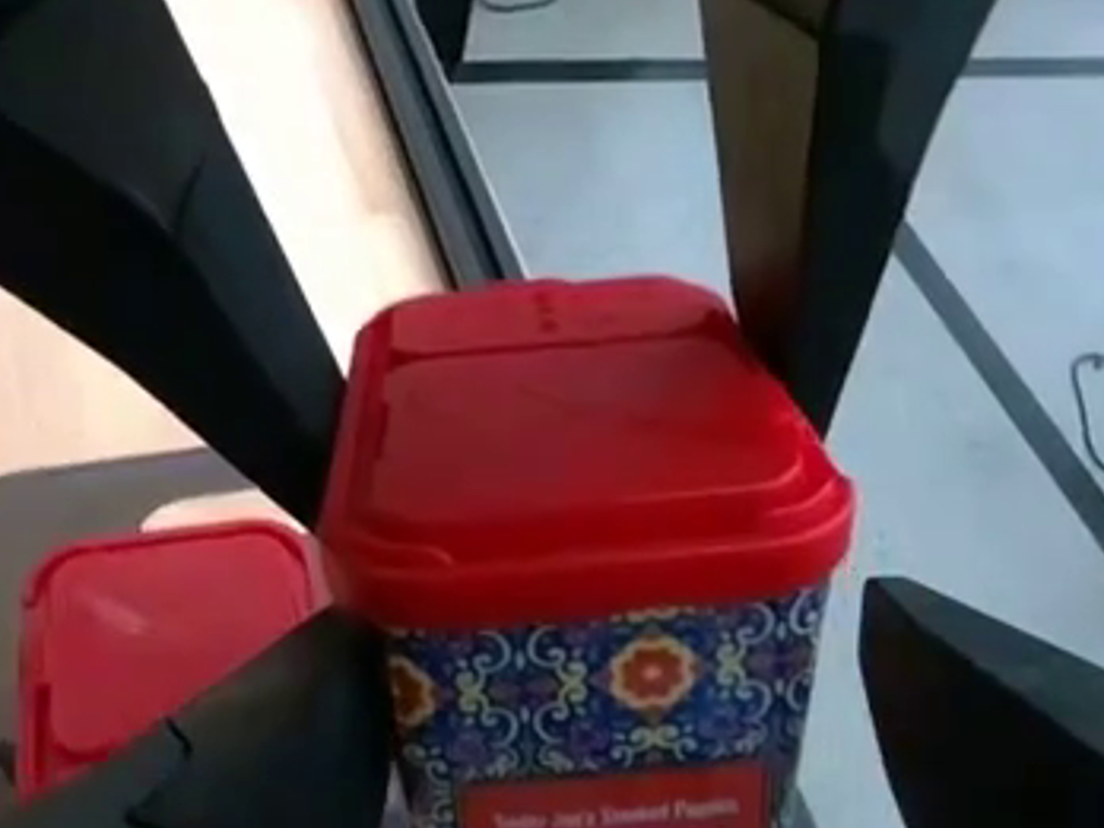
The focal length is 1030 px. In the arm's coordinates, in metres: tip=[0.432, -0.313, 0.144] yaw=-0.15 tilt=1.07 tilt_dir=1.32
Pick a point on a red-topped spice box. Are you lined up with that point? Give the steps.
Red-topped spice box: at (578, 477)
Spot straight below the gripper: (623, 621)
Offset right in the image ≈ -0.011 m
Offset up in the image ≈ -0.003 m
Image right, in the arm's axes = (cos(yaw), sin(yaw)) = (cos(-0.15), sin(-0.15)) = (0.989, -0.149)
Image up, in the arm's axes = (-sin(yaw), cos(yaw)) = (0.149, 0.989)
Move = offset right × image right + offset up × image up = -0.011 × (0.989, -0.149) + (-0.003) × (0.149, 0.989) = (-0.011, -0.001) m
Goal = tip + move = (0.432, -0.313) + (-0.011, -0.001) = (0.421, -0.314) m
Length of the move = √((-0.011)² + (-0.001)²) = 0.011 m
Lined up (within 0.02 m)? 0.011 < 0.02, so yes
